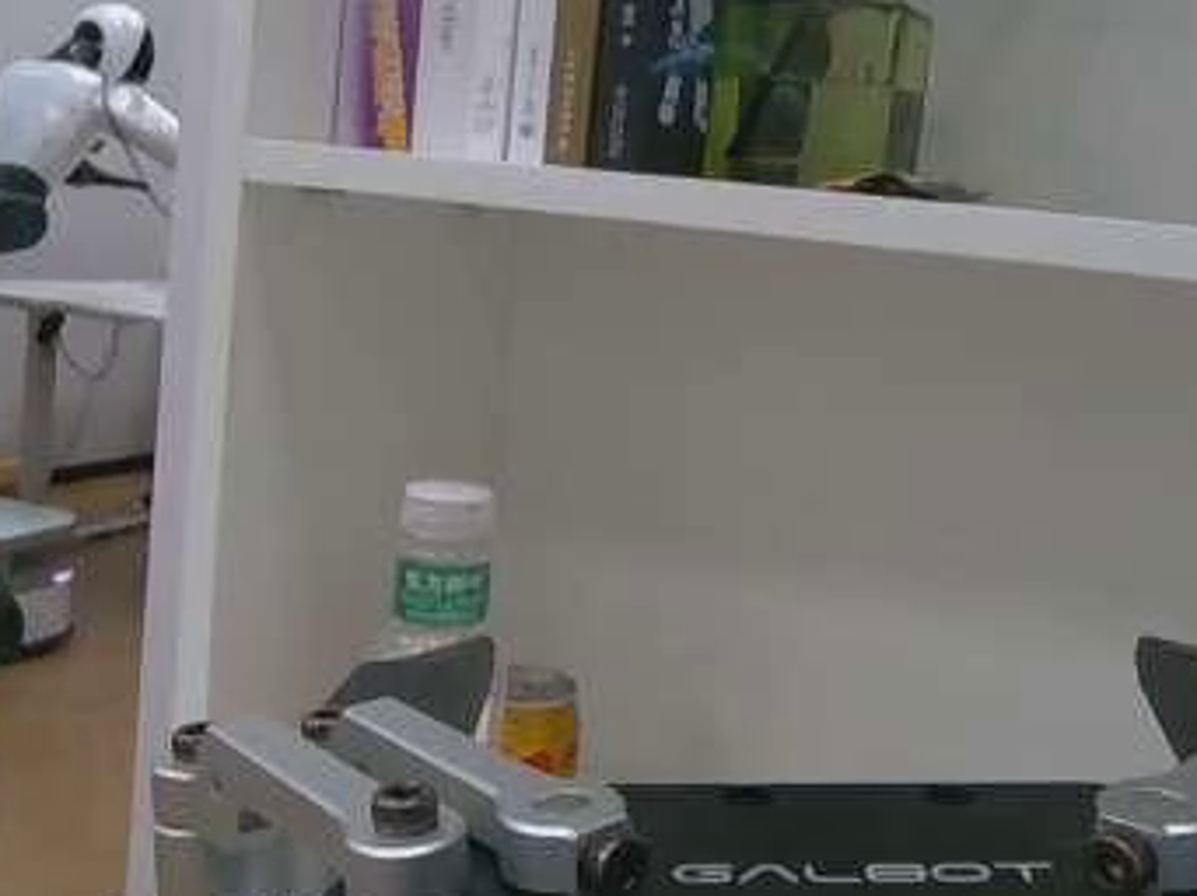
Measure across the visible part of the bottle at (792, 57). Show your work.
Actual size ≈ 9.7 cm
Opposite edges: (714, 51), (927, 69)
Size in the image = sqrt((927 - 714)^2 + (69 - 51)^2) = 214 px
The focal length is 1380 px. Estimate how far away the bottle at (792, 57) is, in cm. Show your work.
Depth = focal length * actual size / size in the image = 1380 * 9.7 / 214 = 62.6 cm
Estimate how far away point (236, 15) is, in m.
0.586
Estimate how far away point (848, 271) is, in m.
0.746
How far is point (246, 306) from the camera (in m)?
0.604
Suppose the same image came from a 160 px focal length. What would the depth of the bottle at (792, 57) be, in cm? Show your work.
Depth = focal length * actual size / size in the image = 160 * 9.7 / 214 = 7.3 cm
